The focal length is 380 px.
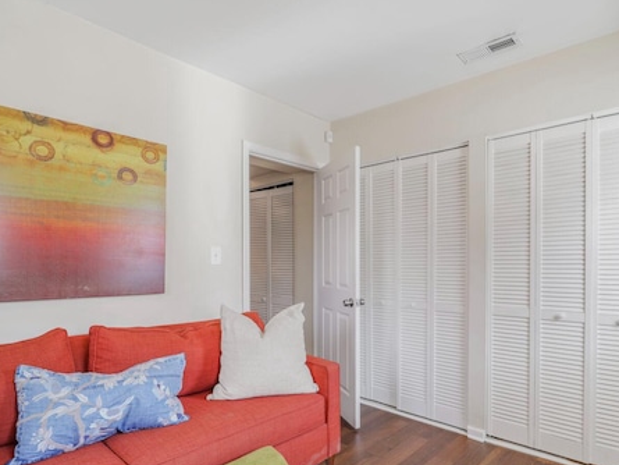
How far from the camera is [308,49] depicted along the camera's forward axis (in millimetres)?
2391

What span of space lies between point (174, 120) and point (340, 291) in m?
1.63

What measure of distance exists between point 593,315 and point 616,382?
15.1 inches

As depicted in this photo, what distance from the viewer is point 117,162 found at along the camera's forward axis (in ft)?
7.59

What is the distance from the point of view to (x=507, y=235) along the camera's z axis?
2344 millimetres

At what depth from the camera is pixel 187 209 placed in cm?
260

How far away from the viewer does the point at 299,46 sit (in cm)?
237

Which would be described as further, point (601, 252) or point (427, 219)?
point (427, 219)

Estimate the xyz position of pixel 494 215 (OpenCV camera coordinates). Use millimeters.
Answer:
(1252, -115, 2403)

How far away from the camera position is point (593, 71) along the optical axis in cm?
206

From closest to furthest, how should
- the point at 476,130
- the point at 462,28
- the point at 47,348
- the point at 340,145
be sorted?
the point at 47,348
the point at 462,28
the point at 476,130
the point at 340,145

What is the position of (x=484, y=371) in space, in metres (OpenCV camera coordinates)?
(1.20, 0.95, 2.38)

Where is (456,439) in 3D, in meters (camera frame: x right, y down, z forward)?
(1.02, 1.43, 2.39)

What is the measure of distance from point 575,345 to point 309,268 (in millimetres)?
2196

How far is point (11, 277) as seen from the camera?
1.95 metres

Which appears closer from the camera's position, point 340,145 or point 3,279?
point 3,279

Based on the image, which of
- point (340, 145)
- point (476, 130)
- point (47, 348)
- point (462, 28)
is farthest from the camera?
point (340, 145)

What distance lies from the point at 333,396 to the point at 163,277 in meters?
1.26

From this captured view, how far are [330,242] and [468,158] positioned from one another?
1241 mm

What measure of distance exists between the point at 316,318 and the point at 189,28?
89.6 inches

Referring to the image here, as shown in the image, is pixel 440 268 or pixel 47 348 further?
pixel 440 268

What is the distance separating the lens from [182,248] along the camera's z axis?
8.40 feet

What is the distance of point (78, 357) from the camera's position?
1873 mm
